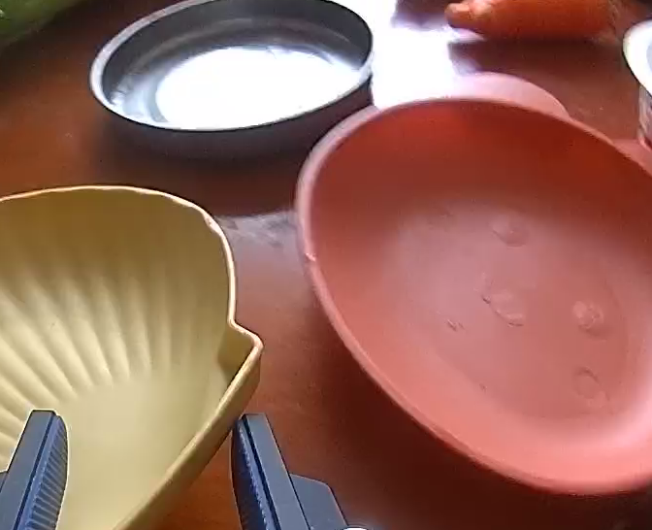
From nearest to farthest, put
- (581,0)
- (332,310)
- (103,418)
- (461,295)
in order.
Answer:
(103,418)
(332,310)
(461,295)
(581,0)

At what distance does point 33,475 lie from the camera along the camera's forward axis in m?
0.088

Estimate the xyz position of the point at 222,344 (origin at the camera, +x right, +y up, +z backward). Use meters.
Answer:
(-0.023, -0.018, -0.131)

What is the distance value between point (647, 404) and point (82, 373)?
0.534 ft

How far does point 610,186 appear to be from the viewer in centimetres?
20.5

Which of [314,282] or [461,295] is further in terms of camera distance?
[461,295]

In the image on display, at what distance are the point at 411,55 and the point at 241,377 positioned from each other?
0.237m

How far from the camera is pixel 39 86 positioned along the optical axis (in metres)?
0.303

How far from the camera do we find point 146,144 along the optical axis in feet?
0.790

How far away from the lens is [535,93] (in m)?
0.228

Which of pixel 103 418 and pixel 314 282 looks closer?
pixel 103 418

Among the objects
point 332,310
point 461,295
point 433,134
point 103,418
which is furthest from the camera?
point 433,134

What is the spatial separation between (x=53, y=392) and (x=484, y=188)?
6.47 inches

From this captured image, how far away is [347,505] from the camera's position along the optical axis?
0.152 metres

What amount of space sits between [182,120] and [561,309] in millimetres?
184

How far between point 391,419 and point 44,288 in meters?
0.109

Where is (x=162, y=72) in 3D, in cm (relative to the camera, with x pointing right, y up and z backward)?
(-8.3, 10.3, -29.8)

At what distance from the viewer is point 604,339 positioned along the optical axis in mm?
179

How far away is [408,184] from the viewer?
217mm

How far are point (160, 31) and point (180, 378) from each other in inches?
9.20

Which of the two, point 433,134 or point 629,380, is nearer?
point 629,380

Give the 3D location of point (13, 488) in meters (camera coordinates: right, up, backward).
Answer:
(-0.048, -0.037, -0.082)

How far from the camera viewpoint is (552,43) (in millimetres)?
313
